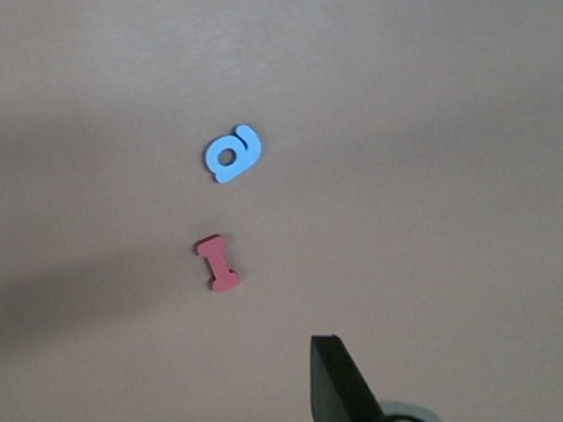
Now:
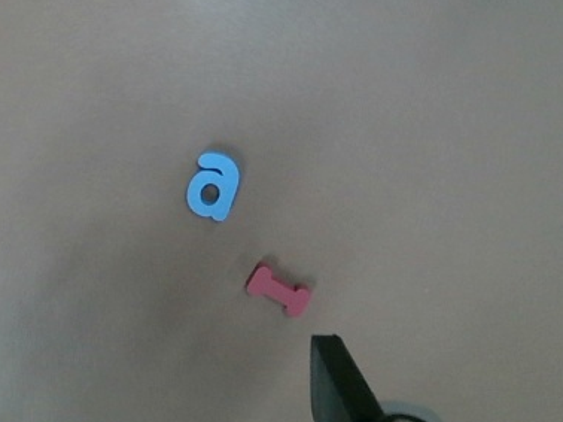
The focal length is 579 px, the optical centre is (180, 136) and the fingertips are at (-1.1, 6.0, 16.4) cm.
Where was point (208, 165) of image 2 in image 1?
[237, 133]
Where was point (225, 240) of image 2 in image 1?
[210, 202]
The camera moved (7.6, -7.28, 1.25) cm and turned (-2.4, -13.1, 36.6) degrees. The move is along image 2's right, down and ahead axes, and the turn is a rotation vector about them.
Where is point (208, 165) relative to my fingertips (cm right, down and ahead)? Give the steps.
Match in image 1: (237, 133)
Lens distortion: small
Corrected for the turn = (237, 133) rotated by (2.4, 13.1, -36.6) degrees = (345, 32)
Disparity in x = 345 - 208 = 137 px
Pixels from centre = 345 - 180 = 165 px
Depth = (focal length * move right - pixels from centre * move ahead) / disparity = (579 * 7.6 - 165 * 1.25) / 137 = (4400.4 - 206.25) / 137 = 4194.15 / 137 = 30.6 cm
Right of the camera = (x - centre x) * depth / focal length = (208 - 180) * 30.6 / 579 = 1.5 cm
Down from the camera = (y - centre y) * depth / focal length = (165 - 136) * 30.6 / 579 = 1.5 cm
Offset = (right, down, depth) - fingertips = (1.5, 1.5, 30.6) - (-1.1, 6.0, 16.4) = (2.6, -4.5, 14.2) cm
Would closing now pinch that exact spot? no
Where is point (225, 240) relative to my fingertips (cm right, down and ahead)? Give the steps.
Match in image 1: (210, 202)
Lens distortion: small
Corrected for the turn = (210, 202) rotated by (2.4, 13.1, -36.6) degrees = (365, 107)
Disparity in x = 365 - 225 = 140 px
Pixels from centre = 365 - 180 = 185 px
Depth = (focal length * move right - pixels from centre * move ahead) / disparity = (579 * 7.6 - 185 * 1.25) / 140 = (4400.4 - 231.25) / 140 = 4169.15 / 140 = 29.8 cm
Right of the camera = (x - centre x) * depth / focal length = (225 - 180) * 29.8 / 579 = 2.3 cm
Down from the camera = (y - centre y) * depth / focal length = (240 - 136) * 29.8 / 579 = 5.4 cm
Offset = (right, down, depth) - fingertips = (2.3, 5.4, 29.8) - (-1.1, 6.0, 16.4) = (3.4, -0.6, 13.4) cm
Would closing now pinch that exact spot? no
